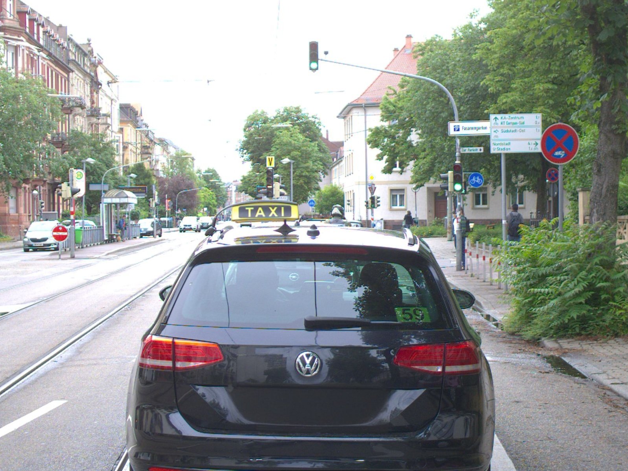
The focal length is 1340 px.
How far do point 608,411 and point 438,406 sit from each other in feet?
18.8

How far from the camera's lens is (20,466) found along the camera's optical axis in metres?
8.21

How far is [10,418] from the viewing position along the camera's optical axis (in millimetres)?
10250

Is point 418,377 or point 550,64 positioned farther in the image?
point 550,64

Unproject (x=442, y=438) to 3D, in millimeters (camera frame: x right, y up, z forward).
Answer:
(548, -860, 5746)

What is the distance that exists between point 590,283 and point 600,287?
46 centimetres

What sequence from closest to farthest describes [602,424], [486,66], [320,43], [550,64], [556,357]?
1. [602,424]
2. [556,357]
3. [320,43]
4. [550,64]
5. [486,66]

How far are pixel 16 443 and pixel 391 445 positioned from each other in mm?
4277

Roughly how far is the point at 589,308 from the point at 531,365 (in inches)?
91.4

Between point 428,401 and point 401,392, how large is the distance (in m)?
0.13

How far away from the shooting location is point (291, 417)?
577 centimetres

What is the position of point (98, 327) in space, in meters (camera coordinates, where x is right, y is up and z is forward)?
(-3.01, -1.28, 18.81)

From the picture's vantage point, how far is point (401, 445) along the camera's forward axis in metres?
5.66

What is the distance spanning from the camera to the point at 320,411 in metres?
5.77

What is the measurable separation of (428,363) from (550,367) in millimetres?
9344

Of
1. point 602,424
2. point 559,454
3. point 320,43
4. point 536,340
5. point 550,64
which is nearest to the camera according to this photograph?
point 559,454

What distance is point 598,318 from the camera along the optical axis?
17.0m

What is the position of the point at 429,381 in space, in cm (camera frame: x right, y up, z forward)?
(49, -62, 577)

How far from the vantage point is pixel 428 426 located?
5.81 meters

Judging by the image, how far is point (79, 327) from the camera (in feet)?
60.6

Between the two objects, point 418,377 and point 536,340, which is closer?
point 418,377

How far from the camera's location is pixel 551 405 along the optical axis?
11.5m

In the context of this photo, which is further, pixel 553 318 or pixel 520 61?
pixel 520 61
